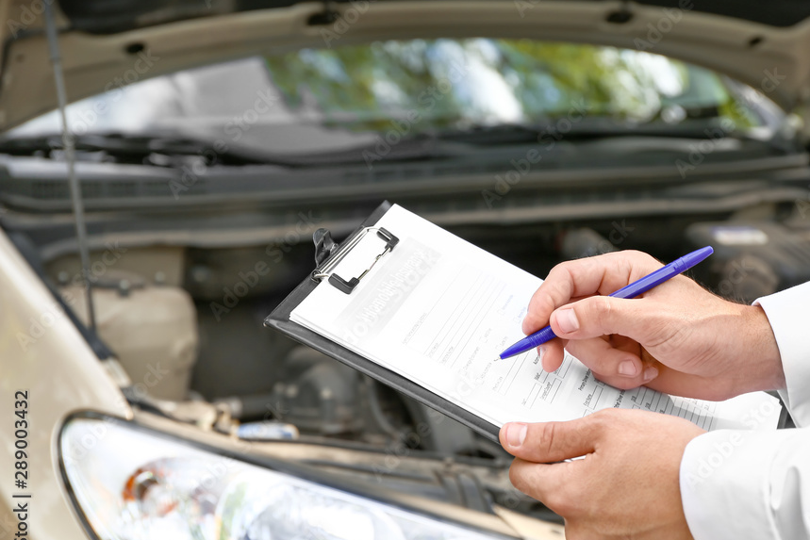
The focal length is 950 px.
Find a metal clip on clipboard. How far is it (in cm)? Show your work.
Position in the image: (341, 251)
Edges: (311, 273), (395, 236)
Size in the image = sqrt((395 - 311)**2 + (273 - 236)**2) = 92 px
True size ~ 5.4 cm
Depth = focal length * true size / size in the image = 950 * 5.4 / 92 = 55.8 cm
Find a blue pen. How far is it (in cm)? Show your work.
Position in the image: (619, 293)
Edges: (502, 357), (713, 250)
Size in the image = sqrt((713 - 502)**2 + (357 - 250)**2) = 237 px
True size ~ 14.3 cm
Depth = focal length * true size / size in the image = 950 * 14.3 / 237 = 57.3 cm
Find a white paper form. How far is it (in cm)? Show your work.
Position in the image: (468, 330)
Edges: (321, 285), (769, 428)
Size in the image = sqrt((769 - 321)**2 + (428 - 285)**2) = 470 px
True size ~ 27.7 cm
Depth = focal length * true size / size in the image = 950 * 27.7 / 470 = 56.0 cm
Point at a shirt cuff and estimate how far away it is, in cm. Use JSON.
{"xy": [738, 505], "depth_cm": 49.3}
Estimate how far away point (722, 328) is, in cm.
58.6
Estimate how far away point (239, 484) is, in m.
0.59
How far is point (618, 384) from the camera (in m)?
0.58
